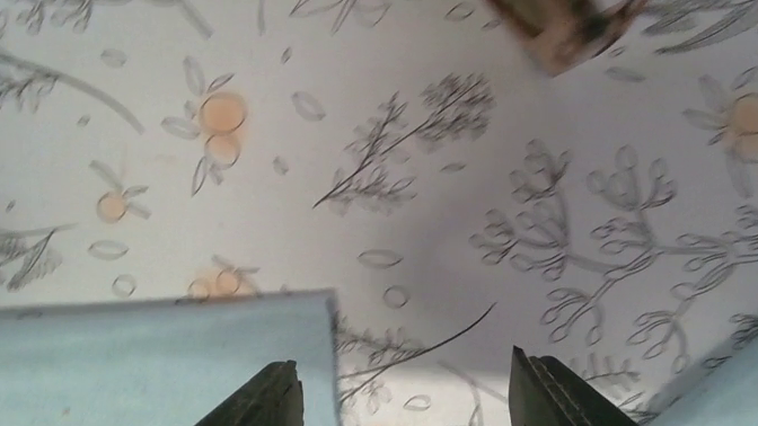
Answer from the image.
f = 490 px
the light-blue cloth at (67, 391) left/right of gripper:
left
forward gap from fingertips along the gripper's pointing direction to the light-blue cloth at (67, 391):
0.032 metres
